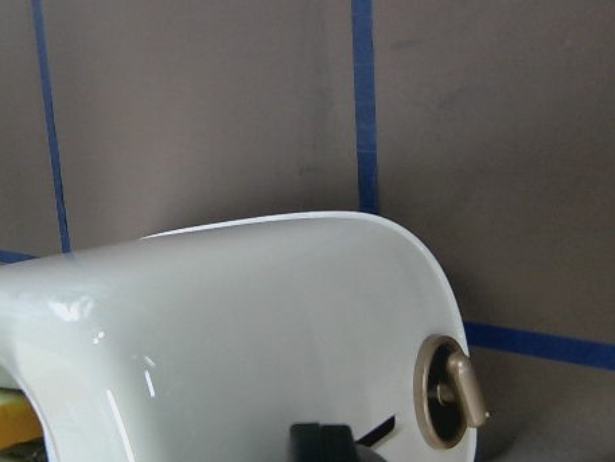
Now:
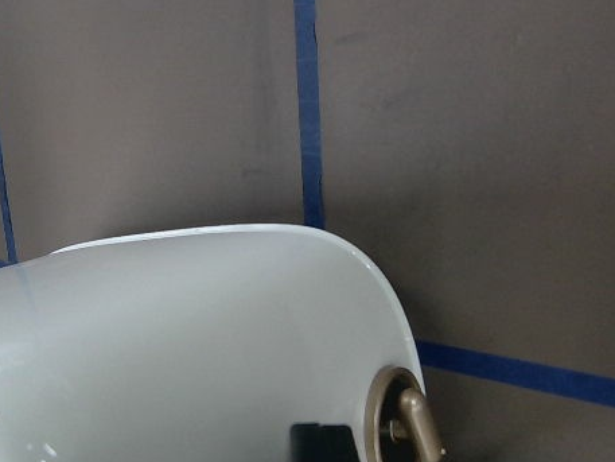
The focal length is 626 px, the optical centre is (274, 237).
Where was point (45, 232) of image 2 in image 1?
[100, 232]
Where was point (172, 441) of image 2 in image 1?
[276, 394]
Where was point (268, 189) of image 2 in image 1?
[324, 185]
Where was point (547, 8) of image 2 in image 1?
[592, 14]
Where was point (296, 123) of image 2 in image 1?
[352, 123]
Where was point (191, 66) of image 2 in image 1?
[250, 73]
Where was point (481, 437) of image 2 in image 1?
[531, 411]
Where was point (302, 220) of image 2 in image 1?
[358, 209]
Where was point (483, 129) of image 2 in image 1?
[533, 125]
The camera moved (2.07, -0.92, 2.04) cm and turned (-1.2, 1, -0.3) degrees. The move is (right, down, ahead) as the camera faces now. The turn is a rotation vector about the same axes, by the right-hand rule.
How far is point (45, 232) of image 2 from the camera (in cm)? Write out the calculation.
Same point in image 1: (100, 232)
Lens distortion: small
With the camera's turn undone = (100, 232) rotated by (1.2, -1, 0.3) degrees = (88, 218)
Shift in x = 88 - 45 = 43 px
Pixels from centre = 88 - 274 = -186 px
Depth = (focal length * move right - pixels from centre * move ahead) / shift = (626 * 2.07 - (-186) * 2.04) / 43 = (1295.82 - (-379.44)) / 43 = 1675.26 / 43 = 39.0 cm
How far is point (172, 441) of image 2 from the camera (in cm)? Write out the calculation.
Same point in image 1: (276, 394)
Lens distortion: small
With the camera's turn undone = (276, 394) rotated by (1.2, -1, 0.3) degrees = (264, 380)
Shift in x = 264 - 172 = 92 px
Pixels from centre = 264 - 274 = -10 px
Depth = (focal length * move right - pixels from centre * move ahead) / shift = (626 * 2.07 - (-10) * 2.04) / 92 = (1295.82 - (-20.4)) / 92 = 1316.22 / 92 = 14.3 cm
